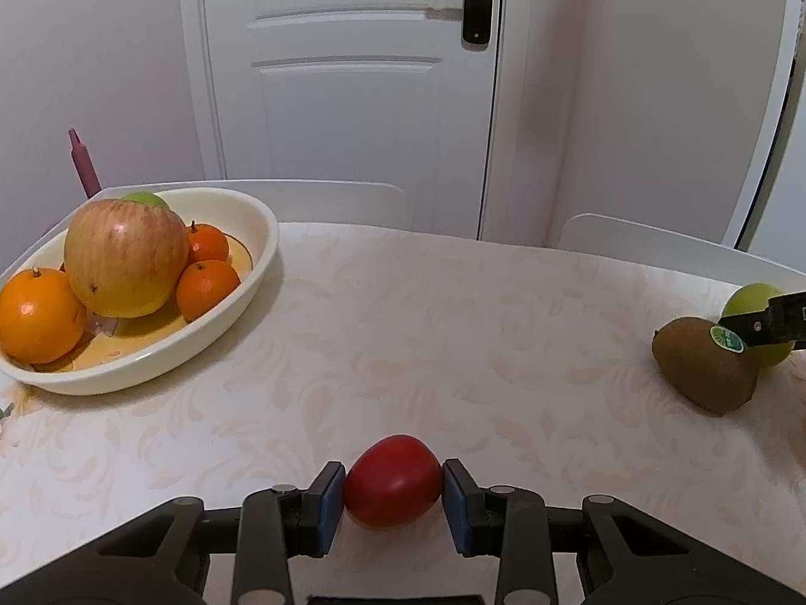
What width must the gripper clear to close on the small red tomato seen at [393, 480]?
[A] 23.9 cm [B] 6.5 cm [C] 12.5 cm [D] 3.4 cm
D
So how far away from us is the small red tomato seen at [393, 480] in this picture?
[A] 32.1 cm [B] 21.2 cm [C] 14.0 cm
C
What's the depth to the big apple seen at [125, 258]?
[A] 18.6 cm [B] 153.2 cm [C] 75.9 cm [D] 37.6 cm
A
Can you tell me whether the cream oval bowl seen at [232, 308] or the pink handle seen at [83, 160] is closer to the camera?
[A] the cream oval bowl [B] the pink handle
A
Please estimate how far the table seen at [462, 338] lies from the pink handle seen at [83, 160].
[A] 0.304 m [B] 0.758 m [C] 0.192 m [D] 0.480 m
D
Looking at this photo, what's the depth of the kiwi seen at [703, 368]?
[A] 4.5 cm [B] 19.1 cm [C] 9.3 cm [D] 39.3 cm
B
